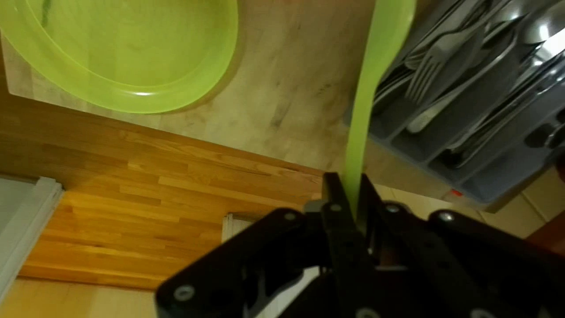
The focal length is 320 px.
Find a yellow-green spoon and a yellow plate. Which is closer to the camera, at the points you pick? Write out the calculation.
Yellow-green spoon: at (368, 93), depth: about 13.8 cm
Yellow plate: at (132, 95), depth: about 31.7 cm
Depths: 13.8 < 31.7
Closer: yellow-green spoon
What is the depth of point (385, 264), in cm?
11.7
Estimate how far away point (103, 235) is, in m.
1.938
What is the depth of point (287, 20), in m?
0.293
